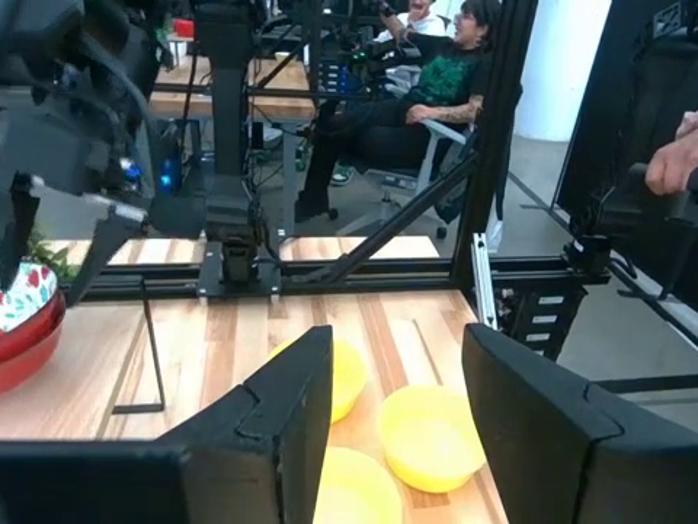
the mini bowl located at (435, 456) left/right of gripper: Right.
the mini bowl located at (435, 456) forward distance from tips along the tool axis: 0.305 metres.
